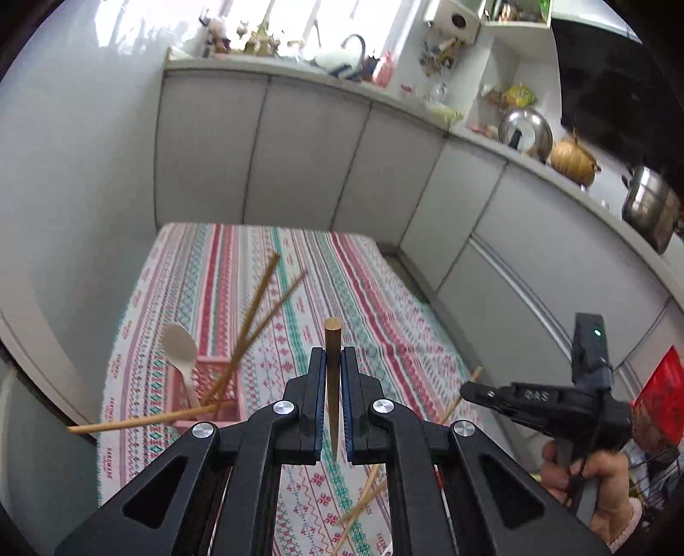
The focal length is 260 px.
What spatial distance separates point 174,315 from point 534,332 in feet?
3.104

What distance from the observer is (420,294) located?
4.055 feet

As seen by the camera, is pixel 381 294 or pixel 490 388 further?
pixel 381 294

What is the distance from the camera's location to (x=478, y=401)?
214 mm

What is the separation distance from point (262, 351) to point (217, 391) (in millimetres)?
137

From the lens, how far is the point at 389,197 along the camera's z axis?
1.171 metres

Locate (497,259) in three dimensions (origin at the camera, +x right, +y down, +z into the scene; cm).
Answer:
(58.0, -10.5, 80.0)

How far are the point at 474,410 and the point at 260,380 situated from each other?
38.0 cm

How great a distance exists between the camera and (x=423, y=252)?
1203 mm

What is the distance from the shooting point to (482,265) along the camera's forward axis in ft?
2.869

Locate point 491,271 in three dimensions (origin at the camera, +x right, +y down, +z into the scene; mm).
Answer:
(570, -64, 832)

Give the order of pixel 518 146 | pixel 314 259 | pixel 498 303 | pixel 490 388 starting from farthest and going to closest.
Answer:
pixel 518 146 > pixel 498 303 > pixel 314 259 > pixel 490 388

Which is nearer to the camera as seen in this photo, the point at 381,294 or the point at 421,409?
the point at 421,409

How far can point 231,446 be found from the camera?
0.206 ft

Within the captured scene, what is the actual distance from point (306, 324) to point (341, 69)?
2.951 feet

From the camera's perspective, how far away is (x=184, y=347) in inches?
8.42

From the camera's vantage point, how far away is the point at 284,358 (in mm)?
385

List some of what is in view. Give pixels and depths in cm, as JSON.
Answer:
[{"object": "round wooden chopstick", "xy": [332, 385], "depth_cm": 12.5}, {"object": "pink lattice basket", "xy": [213, 393], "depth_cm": 23.9}, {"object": "woven patterned tablecloth", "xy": [384, 324], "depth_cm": 51.7}, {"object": "pale spoon", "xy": [182, 355], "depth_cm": 21.6}]
